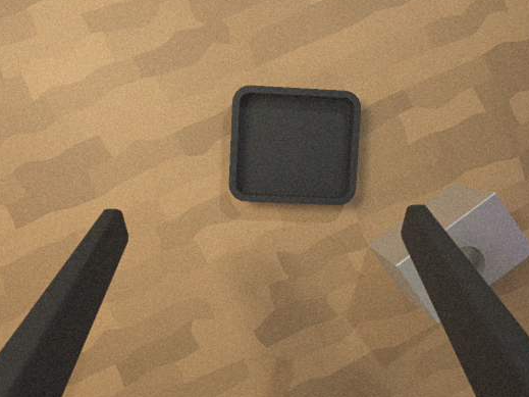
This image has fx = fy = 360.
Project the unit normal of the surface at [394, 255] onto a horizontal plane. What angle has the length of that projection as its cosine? 0°
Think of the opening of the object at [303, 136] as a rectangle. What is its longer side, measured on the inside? 64 millimetres
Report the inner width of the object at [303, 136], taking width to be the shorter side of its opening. 57 millimetres
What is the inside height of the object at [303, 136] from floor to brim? 8 millimetres
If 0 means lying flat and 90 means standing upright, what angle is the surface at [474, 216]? 1°
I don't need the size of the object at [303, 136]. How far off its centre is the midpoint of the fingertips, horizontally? 36 millimetres
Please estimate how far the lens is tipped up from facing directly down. 9°
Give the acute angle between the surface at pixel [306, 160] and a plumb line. 90°
